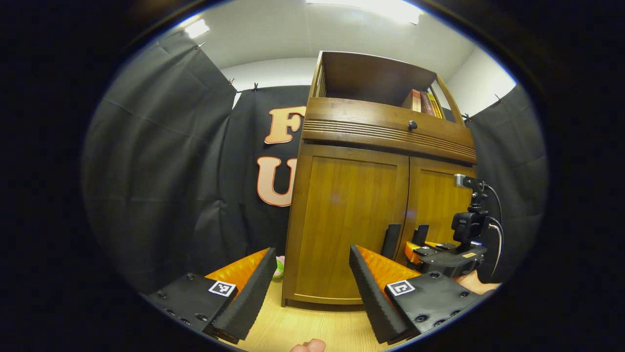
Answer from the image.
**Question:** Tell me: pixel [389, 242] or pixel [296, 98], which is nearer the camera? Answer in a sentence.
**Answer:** Of pixel [296, 98] and pixel [389, 242], the one nearer the lens is pixel [389, 242].

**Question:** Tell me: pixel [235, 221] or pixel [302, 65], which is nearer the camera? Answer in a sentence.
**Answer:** Of pixel [302, 65] and pixel [235, 221], the one nearer the lens is pixel [235, 221].

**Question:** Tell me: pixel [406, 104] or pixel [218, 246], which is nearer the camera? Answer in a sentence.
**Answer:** Of pixel [218, 246] and pixel [406, 104], the one nearer the lens is pixel [406, 104].

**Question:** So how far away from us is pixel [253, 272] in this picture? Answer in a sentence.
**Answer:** The distance between the camera and pixel [253, 272] comes out to 9.2 cm.

